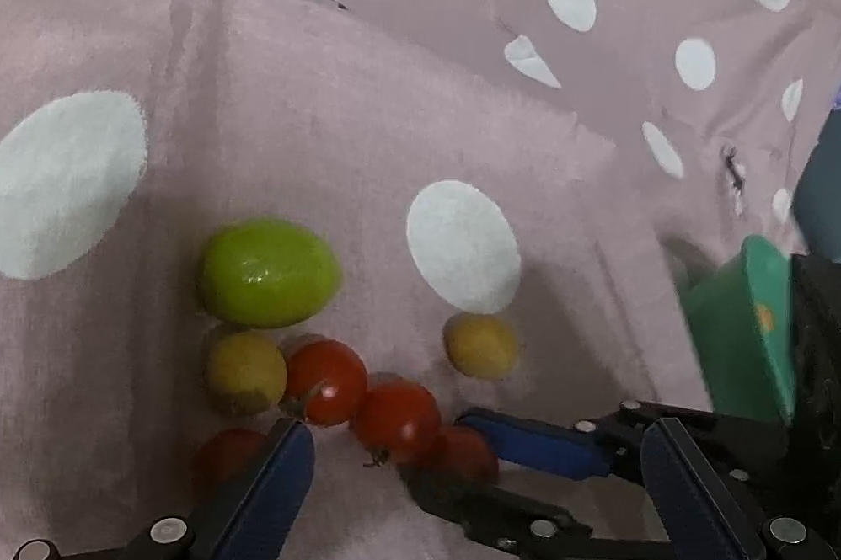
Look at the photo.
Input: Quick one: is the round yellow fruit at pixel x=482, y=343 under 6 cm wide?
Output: Yep
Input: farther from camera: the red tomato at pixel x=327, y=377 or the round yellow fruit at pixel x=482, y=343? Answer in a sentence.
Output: The round yellow fruit is the farther one.
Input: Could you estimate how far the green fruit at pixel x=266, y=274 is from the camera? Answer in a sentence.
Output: The depth is 14 cm.
